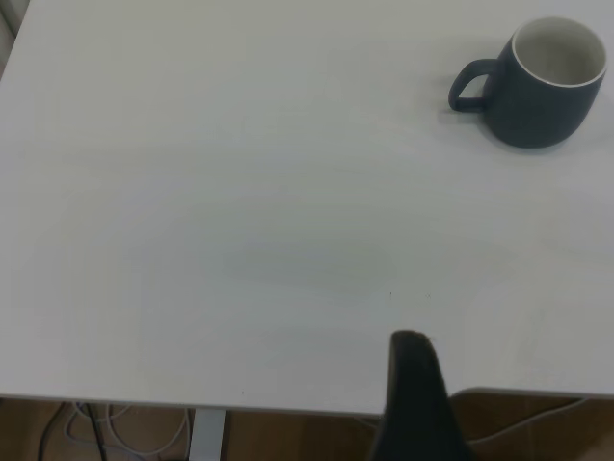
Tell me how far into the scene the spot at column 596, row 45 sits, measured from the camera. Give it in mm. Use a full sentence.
From the viewpoint of this photo, the spot at column 596, row 45 is 494 mm away.
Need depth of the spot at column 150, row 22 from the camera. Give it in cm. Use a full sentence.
Relative to the camera, the spot at column 150, row 22 sits at a depth of 62.3 cm.
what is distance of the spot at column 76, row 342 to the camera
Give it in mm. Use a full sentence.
The spot at column 76, row 342 sits 476 mm from the camera.
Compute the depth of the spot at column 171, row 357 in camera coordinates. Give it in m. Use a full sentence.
The camera sees the spot at column 171, row 357 at a depth of 0.471 m.
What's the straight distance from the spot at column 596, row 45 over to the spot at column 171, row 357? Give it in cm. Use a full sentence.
Between the spot at column 596, row 45 and the spot at column 171, row 357, the distance is 43.1 cm.
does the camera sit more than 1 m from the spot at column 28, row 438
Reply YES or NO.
YES
